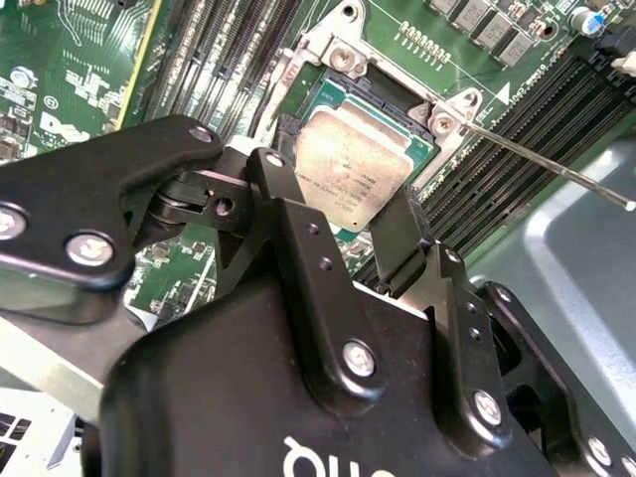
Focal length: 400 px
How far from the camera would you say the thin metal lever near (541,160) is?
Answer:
The camera is 0.120 m from the thin metal lever near (541,160).
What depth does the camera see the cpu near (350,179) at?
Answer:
I'd say 0.166 m.
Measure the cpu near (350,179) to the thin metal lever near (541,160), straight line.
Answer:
My estimate is 0.071 m.
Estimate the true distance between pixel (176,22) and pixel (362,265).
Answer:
Looks like 0.136 m.
